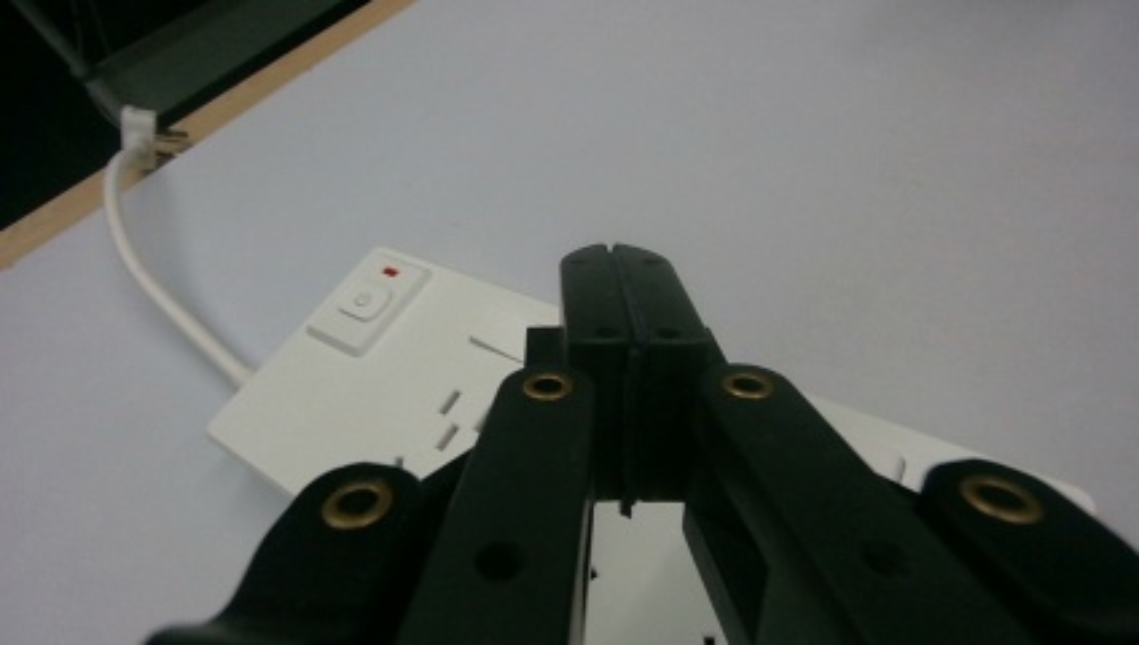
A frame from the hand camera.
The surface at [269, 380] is 24mm above the table.
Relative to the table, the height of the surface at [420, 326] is 23mm.
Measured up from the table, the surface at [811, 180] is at 0mm.
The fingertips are 69mm off the table.
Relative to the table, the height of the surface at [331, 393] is 24mm.
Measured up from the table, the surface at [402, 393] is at 23mm.
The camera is 157mm above the table.
